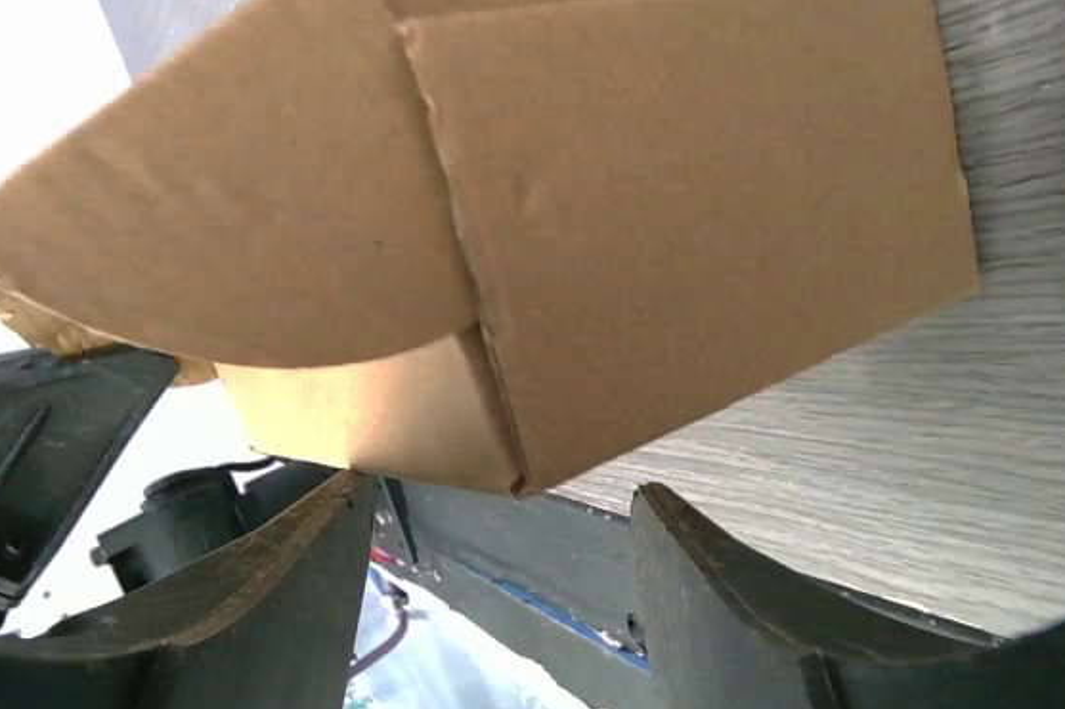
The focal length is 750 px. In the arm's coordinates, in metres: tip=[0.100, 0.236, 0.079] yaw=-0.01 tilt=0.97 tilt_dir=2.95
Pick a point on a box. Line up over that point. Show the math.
Box: at (478, 226)
Going straight down, the gripper lands at: (738, 377)
Gap right in the picture ≈ 0.016 m (measured parallel to the ground, though from here the point appears left of the landing spot)
Gap up in the picture ≈ 0.070 m
Picture right, in the arm's axes = (cos(yaw), sin(yaw)) = (cos(-0.01), sin(-0.01)) = (1.000, -0.010)
Picture up, in the arm's axes = (-sin(yaw), cos(yaw)) = (0.010, 1.000)
Move = gap right · picture right + gap up · picture up = 0.016 · (1.000, -0.010) + 0.070 · (0.010, 1.000) = (0.017, 0.070) m
Goal = tip + move = (0.100, 0.236) + (0.017, 0.070) = (0.117, 0.306) m
Length of the move = √(0.017² + 0.070²) = 0.072 m
Lined up to begin with (within 0.02 m)? 0.072 ≥ 0.02, so no
